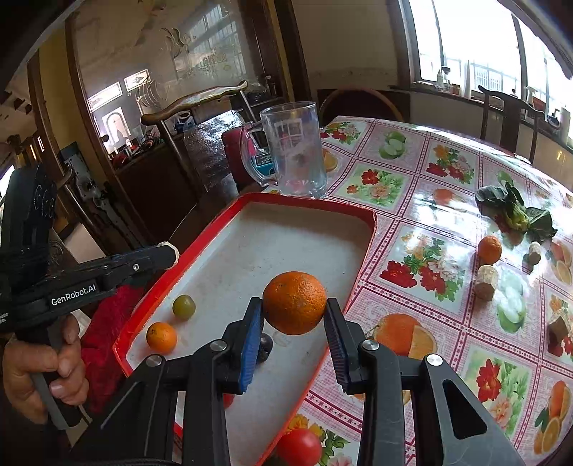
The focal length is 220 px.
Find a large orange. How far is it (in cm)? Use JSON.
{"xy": [294, 302], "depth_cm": 10.4}
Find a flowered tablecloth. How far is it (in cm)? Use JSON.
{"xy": [412, 186], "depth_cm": 31.5}
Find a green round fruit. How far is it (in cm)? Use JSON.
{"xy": [183, 307], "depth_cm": 21.1}
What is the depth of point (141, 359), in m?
0.183
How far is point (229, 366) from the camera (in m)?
0.070
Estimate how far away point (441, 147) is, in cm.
33.0
